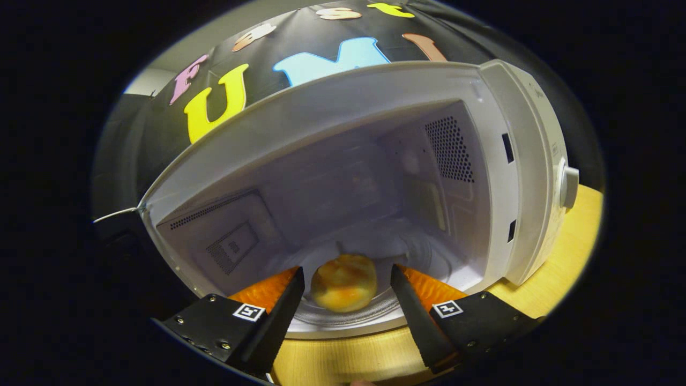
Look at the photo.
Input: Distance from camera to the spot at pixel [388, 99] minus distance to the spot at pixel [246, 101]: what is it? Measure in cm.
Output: -30.6
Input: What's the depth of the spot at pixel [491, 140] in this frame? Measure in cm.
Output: 7.6
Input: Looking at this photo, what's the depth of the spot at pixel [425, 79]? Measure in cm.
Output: 6.6
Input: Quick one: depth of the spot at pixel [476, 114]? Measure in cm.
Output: 7.3
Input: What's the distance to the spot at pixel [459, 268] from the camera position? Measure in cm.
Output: 14.2
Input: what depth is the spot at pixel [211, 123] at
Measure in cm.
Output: 38.7
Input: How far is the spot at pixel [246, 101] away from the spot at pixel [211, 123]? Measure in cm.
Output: 15.2
